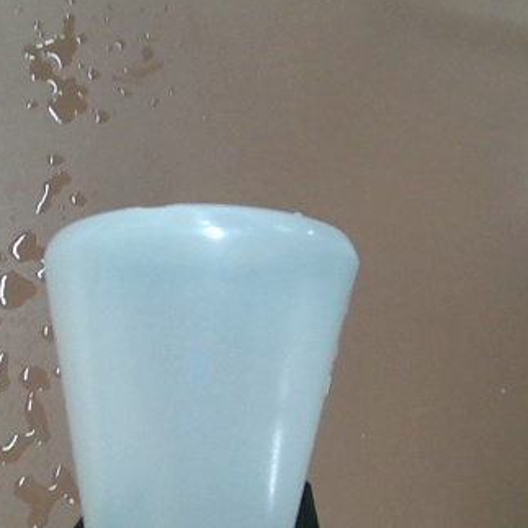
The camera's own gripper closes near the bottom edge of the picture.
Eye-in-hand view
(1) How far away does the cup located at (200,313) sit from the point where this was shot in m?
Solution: 0.119
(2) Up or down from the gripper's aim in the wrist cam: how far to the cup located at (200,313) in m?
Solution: up: 0.059
